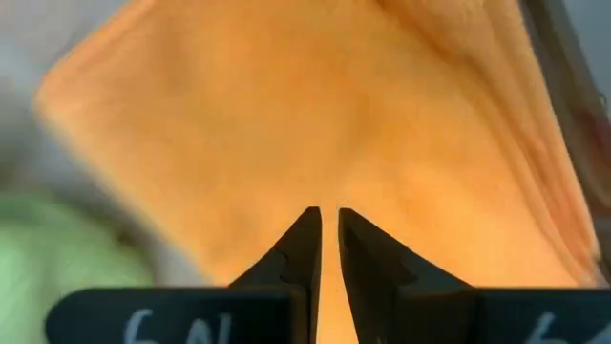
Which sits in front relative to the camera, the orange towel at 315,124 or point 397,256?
point 397,256
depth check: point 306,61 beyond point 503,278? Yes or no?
No
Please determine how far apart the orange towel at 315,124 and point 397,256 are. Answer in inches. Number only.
3.1
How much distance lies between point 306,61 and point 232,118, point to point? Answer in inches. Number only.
1.5
